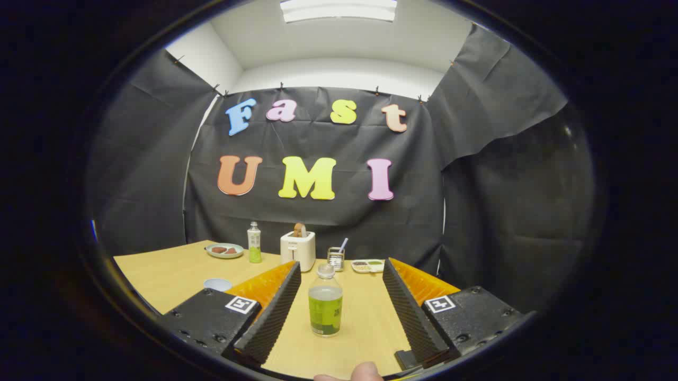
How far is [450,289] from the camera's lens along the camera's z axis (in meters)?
0.074

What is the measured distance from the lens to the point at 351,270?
0.680 meters

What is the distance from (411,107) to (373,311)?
1409 millimetres

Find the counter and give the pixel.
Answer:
[159, 275]

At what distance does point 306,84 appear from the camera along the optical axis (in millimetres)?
1107

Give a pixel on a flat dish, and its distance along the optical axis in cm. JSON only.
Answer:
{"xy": [368, 265], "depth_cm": 69.9}

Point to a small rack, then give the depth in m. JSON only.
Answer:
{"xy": [336, 258], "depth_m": 0.723}

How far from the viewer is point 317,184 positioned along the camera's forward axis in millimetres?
963

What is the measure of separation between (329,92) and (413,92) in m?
0.730

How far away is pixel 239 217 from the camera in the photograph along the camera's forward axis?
87.6cm

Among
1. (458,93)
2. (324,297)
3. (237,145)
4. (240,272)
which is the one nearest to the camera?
(324,297)

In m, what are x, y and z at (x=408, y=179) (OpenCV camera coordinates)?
(0.392, -0.104, 0.988)

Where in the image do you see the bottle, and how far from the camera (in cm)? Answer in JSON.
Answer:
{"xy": [324, 301], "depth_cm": 22.1}

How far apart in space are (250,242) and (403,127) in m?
1.209

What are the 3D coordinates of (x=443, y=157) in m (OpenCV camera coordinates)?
(0.630, -0.266, 0.930)

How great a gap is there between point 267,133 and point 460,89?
1265 mm

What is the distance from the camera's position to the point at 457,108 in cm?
69.6

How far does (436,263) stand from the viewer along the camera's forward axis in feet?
2.904

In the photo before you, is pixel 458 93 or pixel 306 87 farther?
pixel 306 87

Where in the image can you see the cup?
[217, 284]

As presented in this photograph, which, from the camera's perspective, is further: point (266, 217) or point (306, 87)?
point (306, 87)

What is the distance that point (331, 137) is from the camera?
1024 millimetres

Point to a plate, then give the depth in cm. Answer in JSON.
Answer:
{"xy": [224, 250], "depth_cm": 65.4}
